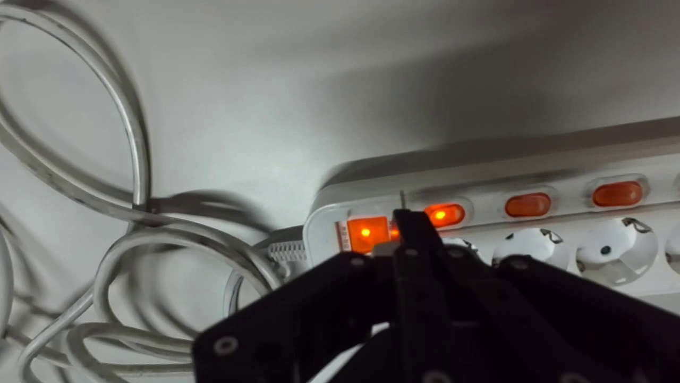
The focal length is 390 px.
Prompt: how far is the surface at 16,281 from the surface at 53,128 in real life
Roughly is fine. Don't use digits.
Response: twelve centimetres

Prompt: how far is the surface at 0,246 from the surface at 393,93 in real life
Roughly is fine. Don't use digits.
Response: twenty-eight centimetres

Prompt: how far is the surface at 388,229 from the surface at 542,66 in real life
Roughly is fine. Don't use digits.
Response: twelve centimetres

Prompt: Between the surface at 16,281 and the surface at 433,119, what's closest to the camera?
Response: the surface at 433,119

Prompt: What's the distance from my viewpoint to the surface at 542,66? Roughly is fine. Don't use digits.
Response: twenty-one centimetres

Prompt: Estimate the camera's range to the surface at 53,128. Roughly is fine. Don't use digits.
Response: twenty-four centimetres

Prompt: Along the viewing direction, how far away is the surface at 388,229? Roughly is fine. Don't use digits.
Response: twenty-one centimetres

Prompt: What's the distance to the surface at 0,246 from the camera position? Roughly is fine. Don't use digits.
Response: twenty-six centimetres

